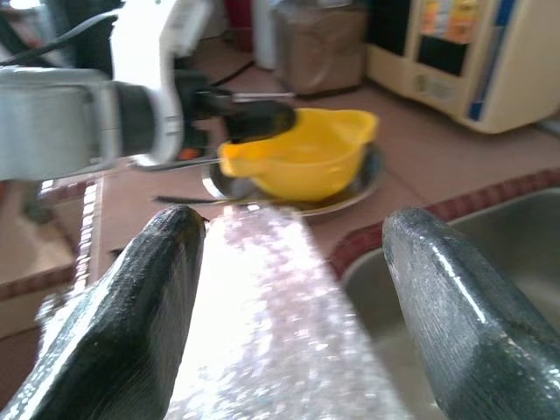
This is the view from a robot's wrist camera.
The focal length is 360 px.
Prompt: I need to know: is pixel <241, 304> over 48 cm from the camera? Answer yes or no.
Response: No

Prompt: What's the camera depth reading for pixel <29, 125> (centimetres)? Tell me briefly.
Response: 17.7 cm.

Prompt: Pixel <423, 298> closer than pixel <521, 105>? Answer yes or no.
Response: Yes

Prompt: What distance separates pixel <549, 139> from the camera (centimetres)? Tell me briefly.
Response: Roughly 37.3 cm from the viewpoint.

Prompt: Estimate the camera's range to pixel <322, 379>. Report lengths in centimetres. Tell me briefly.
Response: About 15.6 cm.

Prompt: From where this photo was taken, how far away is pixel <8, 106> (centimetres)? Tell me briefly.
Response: Depth: 17.2 cm.

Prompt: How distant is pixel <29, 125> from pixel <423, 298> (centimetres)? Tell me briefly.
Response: Just about 19.8 cm.

